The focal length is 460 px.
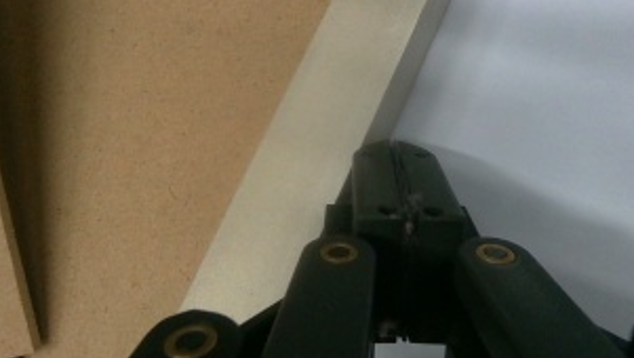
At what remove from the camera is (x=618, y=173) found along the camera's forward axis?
132mm

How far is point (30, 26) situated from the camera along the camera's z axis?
21.0cm

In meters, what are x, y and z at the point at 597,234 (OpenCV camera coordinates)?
(0.082, 0.016, 0.130)

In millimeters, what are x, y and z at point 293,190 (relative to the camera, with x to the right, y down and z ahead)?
(-6, 3, 128)

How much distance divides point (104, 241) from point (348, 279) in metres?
0.134

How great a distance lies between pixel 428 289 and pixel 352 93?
0.072 m

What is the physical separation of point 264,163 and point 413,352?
0.072 meters

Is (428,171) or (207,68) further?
(207,68)

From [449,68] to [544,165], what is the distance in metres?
0.046

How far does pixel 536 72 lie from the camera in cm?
14.6

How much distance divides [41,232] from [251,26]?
113mm

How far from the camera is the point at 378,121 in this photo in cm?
13.2

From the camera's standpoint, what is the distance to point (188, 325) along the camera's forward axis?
62mm

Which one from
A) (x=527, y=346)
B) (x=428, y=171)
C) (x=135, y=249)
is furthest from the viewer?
(x=135, y=249)

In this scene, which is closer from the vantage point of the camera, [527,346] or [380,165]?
[527,346]

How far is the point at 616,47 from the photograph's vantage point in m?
0.141

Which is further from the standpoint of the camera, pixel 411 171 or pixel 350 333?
pixel 411 171

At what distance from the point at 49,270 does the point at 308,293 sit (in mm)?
150

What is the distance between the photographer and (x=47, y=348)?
0.168 metres

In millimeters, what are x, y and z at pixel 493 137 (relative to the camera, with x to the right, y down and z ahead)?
(58, -13, 145)

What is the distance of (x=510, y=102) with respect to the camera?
146mm

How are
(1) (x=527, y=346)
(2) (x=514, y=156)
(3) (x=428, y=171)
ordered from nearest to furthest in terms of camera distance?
(1) (x=527, y=346), (3) (x=428, y=171), (2) (x=514, y=156)

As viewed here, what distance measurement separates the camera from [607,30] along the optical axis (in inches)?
5.61
